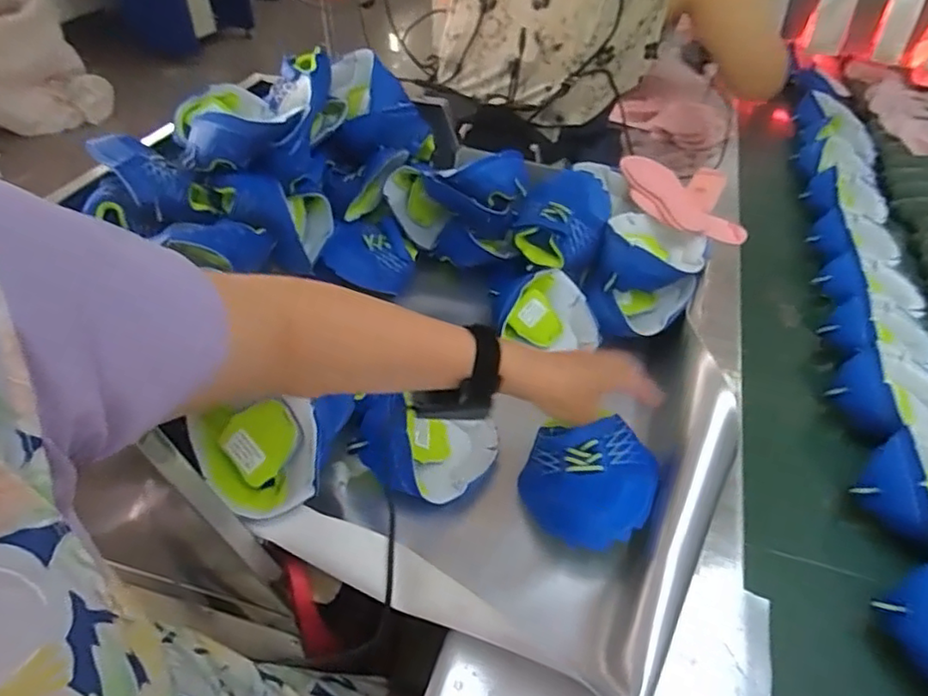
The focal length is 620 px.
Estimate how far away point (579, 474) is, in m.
0.57
